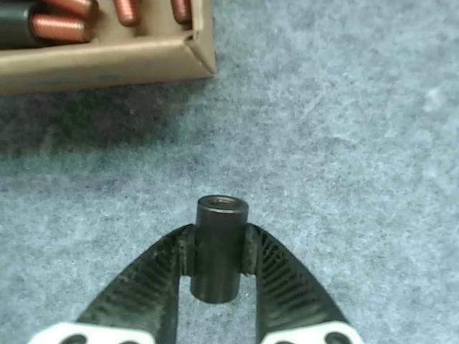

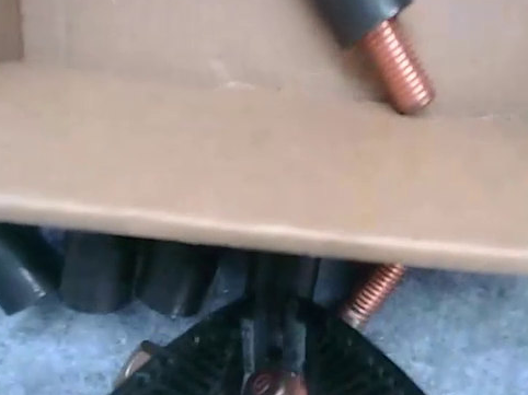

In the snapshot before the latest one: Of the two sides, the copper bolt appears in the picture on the left.
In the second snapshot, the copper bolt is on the right.
